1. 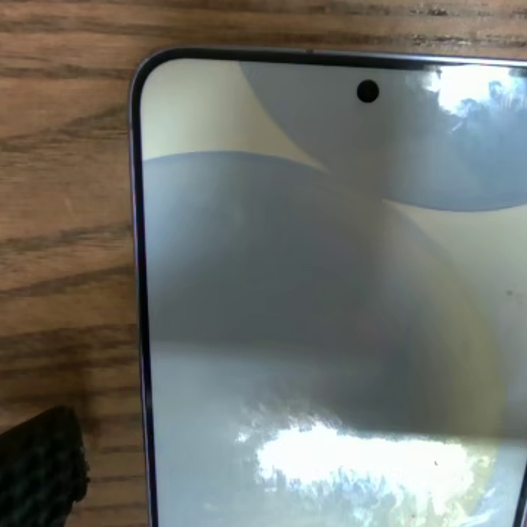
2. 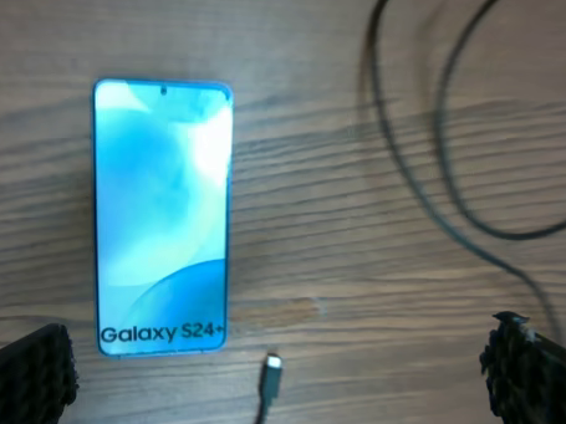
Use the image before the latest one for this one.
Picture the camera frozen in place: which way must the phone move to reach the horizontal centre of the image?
left
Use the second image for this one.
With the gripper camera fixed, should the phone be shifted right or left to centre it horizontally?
right
